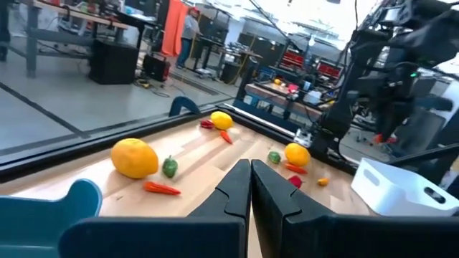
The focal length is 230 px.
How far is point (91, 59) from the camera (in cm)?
340.1
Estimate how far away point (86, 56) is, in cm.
342.3
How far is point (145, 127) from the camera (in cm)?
49.8
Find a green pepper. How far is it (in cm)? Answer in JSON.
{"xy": [169, 165], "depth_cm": 39.7}
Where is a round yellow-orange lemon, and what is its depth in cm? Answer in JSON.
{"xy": [133, 155], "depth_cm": 34.4}
